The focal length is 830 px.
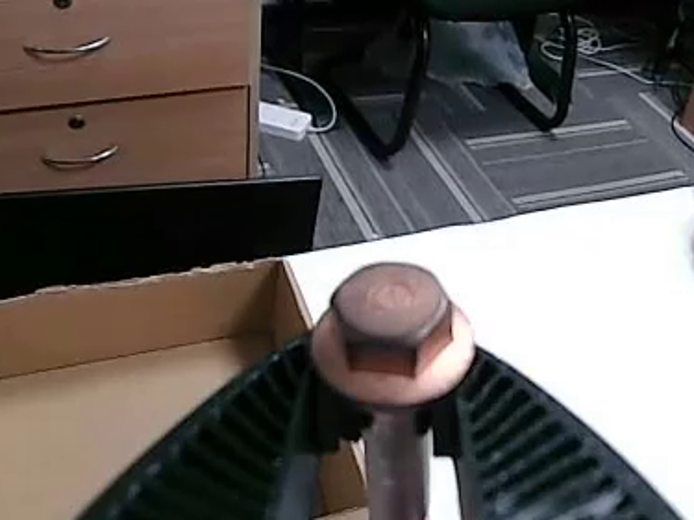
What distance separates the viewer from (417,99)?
1.781 metres

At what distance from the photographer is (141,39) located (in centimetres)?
121.6

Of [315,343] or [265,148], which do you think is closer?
[315,343]

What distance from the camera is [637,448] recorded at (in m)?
0.437

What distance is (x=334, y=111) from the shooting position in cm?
203.1

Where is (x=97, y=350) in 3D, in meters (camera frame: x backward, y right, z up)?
(-0.452, -0.128, -0.046)

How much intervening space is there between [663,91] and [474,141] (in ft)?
2.244

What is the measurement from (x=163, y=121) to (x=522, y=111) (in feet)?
3.615

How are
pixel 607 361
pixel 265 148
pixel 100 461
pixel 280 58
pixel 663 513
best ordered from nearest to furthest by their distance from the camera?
1. pixel 663 513
2. pixel 100 461
3. pixel 607 361
4. pixel 265 148
5. pixel 280 58

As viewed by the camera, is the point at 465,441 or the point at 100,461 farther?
the point at 100,461

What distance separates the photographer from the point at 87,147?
1313 mm

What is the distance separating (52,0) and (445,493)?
0.964 meters

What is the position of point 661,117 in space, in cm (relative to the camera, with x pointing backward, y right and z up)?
(-217.6, 85.1, 38.5)

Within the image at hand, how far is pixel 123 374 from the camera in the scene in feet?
1.485

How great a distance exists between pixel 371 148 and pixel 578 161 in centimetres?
50.7

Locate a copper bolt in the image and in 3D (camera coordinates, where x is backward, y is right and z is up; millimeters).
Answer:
(391,321), at (-114, 6, -8)

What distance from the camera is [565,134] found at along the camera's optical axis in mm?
2060

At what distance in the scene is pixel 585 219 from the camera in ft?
1.918
